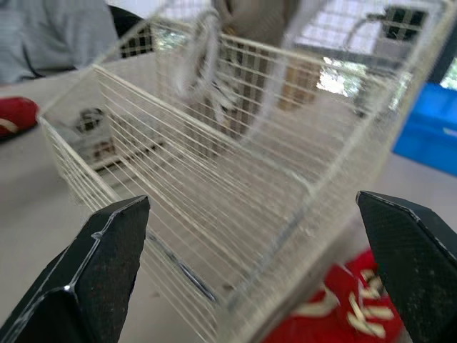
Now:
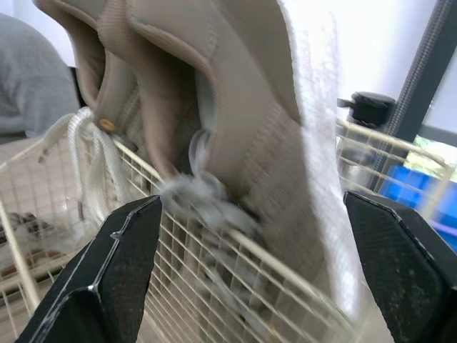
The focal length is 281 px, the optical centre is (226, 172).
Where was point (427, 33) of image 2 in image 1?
out of view
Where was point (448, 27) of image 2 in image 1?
out of view
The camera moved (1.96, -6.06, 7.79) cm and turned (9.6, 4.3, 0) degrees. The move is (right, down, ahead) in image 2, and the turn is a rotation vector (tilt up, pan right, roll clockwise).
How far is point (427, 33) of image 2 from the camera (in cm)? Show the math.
Same point in image 1: out of view, so can't triangulate
Depth by eye: about 62.8 cm
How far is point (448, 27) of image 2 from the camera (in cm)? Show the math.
Same point in image 1: out of view, so can't triangulate
Depth by eye: about 59.5 cm
